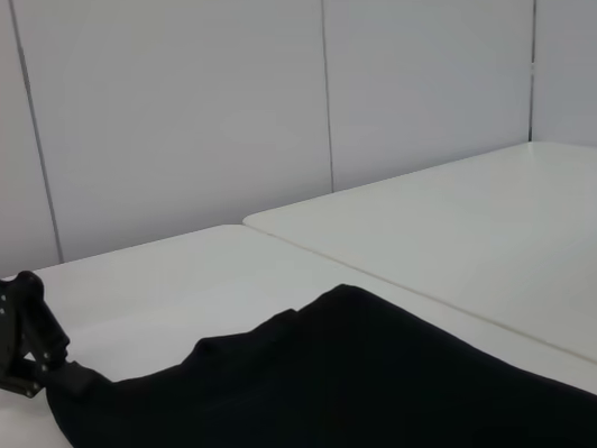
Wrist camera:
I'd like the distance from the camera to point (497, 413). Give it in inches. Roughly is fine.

16 inches

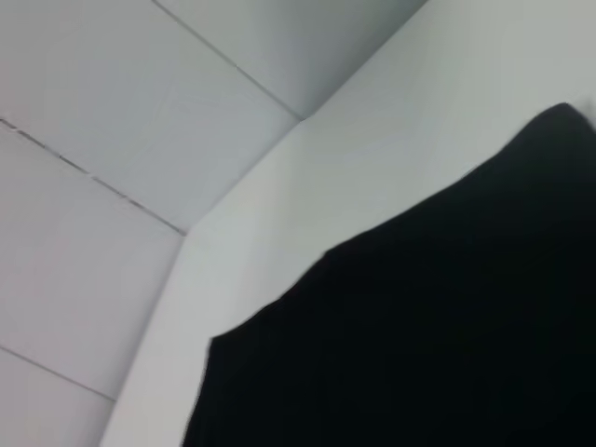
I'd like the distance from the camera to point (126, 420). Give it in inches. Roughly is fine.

36 inches

